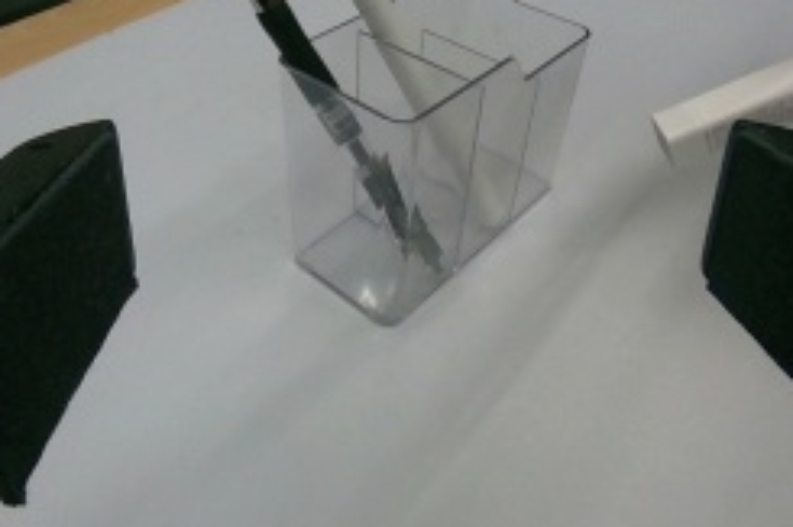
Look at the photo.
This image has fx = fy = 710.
<question>need width of the organizer
(Unit: centimetres) Digits only.</question>
<answer>14.8</answer>
<question>How far into the scene is the organizer, counting from the camera? (Unit: centimetres) Digits only.</question>
<answer>23.5</answer>
<question>Quick check: how far is the black pen at (276, 17) from the organizer at (461, 98)? (Unit: centimetres) Digits only.</question>
<answer>6.8</answer>
